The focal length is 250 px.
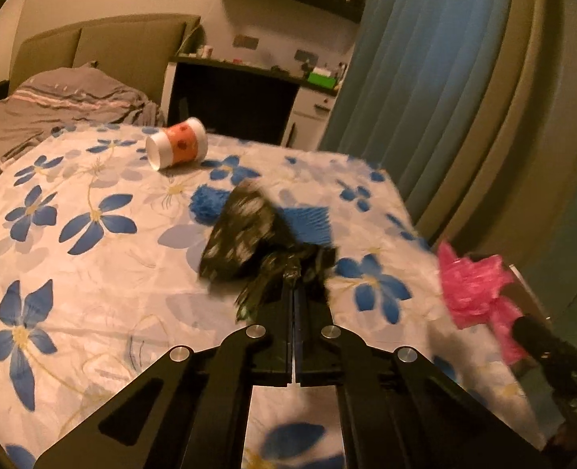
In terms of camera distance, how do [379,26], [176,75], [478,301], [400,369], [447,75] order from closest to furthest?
[400,369] → [478,301] → [447,75] → [379,26] → [176,75]

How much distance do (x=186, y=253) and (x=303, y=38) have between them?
1.885 metres

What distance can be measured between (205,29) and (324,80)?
0.966m

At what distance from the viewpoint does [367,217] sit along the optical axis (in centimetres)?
40.1

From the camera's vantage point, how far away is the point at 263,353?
0.076 metres

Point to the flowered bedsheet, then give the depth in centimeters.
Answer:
(97, 274), 17.0 centimeters

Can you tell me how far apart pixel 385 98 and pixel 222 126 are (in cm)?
104.1

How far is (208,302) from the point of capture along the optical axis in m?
0.195

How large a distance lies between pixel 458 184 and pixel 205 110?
4.847 ft

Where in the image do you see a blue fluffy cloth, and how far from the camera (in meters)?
(309,226), 0.302 meters

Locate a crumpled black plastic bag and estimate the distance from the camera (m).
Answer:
(243,238), 0.197 m

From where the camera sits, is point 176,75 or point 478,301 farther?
point 176,75

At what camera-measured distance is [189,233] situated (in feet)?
0.821

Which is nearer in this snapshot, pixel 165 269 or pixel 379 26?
pixel 165 269

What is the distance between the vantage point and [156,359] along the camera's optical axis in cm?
14.0

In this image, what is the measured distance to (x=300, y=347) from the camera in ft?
0.258

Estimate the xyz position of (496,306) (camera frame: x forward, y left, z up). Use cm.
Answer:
(12.3, -15.0, -5.4)

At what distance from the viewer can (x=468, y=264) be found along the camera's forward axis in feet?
0.471

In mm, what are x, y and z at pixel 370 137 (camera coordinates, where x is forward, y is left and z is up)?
(869, -320, 379)

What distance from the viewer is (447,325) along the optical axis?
0.246 m
